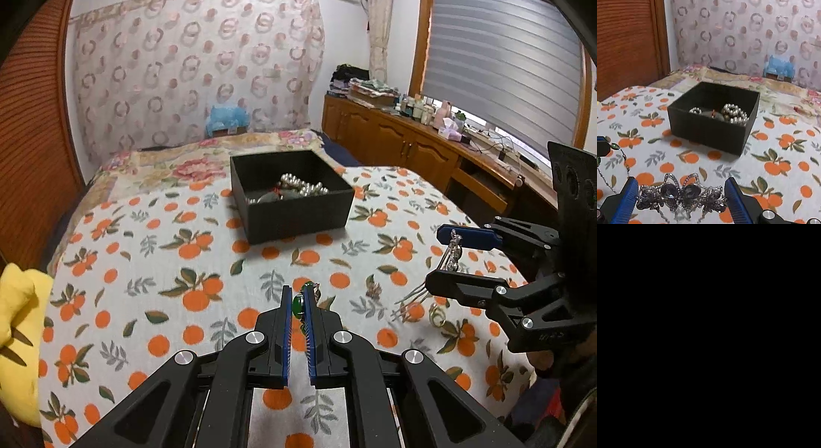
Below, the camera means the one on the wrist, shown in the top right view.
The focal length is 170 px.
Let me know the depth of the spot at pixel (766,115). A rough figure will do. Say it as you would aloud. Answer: Three hundred fifty-three millimetres.
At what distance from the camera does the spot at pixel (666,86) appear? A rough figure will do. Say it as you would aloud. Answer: One thousand one hundred forty millimetres.
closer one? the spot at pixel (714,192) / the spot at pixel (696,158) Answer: The spot at pixel (714,192).
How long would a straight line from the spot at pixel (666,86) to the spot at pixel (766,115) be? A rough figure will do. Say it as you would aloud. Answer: Nine hundred eight millimetres.
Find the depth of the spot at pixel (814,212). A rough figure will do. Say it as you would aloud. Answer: One hundred sixty-three millimetres.
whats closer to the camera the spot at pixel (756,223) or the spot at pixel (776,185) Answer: The spot at pixel (756,223).
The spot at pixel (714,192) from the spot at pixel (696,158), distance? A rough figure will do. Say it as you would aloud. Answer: One hundred fifty-one millimetres.
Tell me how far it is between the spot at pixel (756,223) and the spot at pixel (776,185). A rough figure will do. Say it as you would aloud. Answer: One hundred sixty millimetres.
